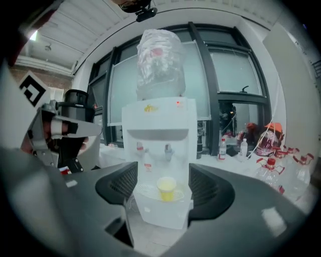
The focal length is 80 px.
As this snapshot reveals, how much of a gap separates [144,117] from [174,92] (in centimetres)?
18.6

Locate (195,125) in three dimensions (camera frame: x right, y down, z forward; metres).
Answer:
(0.108, -0.003, 0.230)

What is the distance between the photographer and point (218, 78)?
0.73m

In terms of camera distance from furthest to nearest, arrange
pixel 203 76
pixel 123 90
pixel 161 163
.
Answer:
1. pixel 123 90
2. pixel 203 76
3. pixel 161 163

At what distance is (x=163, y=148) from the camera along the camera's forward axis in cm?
29.2

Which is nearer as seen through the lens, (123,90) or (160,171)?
(160,171)

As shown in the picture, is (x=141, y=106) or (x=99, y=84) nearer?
(x=141, y=106)

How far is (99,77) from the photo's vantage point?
1.24 metres

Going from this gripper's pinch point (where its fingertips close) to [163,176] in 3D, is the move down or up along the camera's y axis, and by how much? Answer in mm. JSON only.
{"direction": "down", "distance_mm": 166}

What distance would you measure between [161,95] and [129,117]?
0.17 m

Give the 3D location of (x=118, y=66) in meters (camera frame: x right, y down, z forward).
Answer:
(-0.845, -1.202, 1.158)

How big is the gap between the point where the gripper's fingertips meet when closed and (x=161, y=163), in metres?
0.22

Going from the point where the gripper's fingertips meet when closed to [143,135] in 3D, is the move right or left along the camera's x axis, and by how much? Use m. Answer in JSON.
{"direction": "left", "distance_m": 0.065}

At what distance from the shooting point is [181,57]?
30.7 cm

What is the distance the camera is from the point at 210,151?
746mm

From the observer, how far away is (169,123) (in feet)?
0.81

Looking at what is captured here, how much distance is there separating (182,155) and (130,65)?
5.153ft

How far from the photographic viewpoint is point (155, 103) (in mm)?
256

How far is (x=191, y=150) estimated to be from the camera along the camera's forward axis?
23.7cm

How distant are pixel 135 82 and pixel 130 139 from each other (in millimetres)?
1098

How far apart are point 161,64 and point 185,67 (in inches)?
32.55

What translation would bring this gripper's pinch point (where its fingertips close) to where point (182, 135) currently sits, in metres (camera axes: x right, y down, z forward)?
(0.081, -0.020, 0.149)

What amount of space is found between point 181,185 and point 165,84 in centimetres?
44.5

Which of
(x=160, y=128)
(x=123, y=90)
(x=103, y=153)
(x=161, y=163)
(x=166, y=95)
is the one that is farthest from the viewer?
(x=123, y=90)

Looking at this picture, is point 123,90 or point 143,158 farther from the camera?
point 123,90

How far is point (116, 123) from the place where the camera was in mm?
1212

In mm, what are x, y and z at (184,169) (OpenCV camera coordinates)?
(90, 164, 263)
